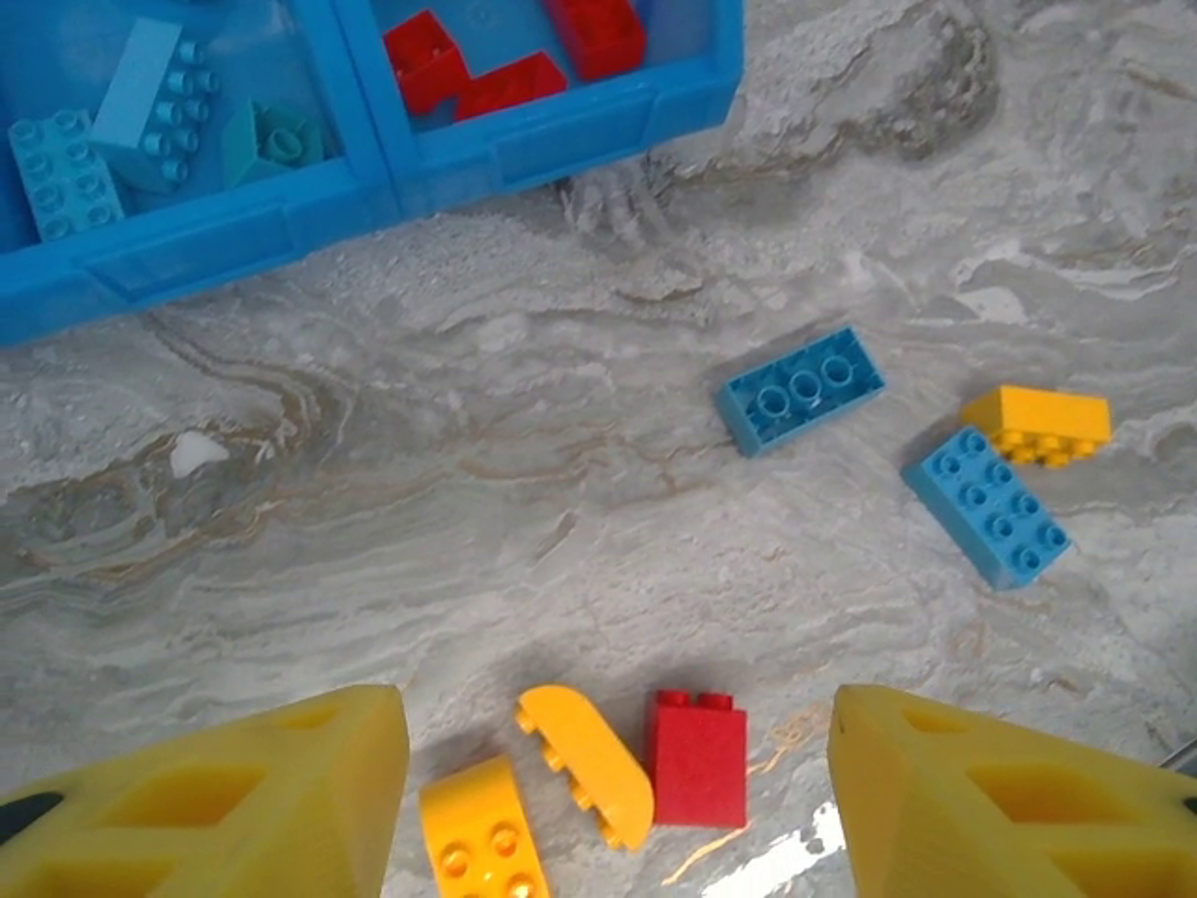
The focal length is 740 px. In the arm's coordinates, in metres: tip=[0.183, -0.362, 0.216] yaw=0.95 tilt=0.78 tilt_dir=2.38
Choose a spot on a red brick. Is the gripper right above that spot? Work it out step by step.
Red brick: pixel (700, 756)
Where the gripper would land: (554, 709)
Offset right in the picture ≈ 0.050 m
Offset up in the picture ≈ -0.016 m
Picture right, in the arm's axes = (cos(yaw), sin(yaw)) = (cos(0.95), sin(0.95)) = (0.582, 0.813)
Picture up, in the arm's axes = (-sin(yaw), cos(yaw)) = (-0.813, 0.582)
Move = offset right * picture right + offset up * picture up = 0.050 * (0.582, 0.813) + (-0.016) * (-0.813, 0.582) = (0.042, 0.031) m
Target = tip + move = (0.183, -0.362) + (0.042, 0.031) = (0.225, -0.331) m
Length of the move = sqrt(0.042^2 + 0.031^2) = 0.052 m
Lined up (within 0.02 m)? 0.052 >= 0.02, so no
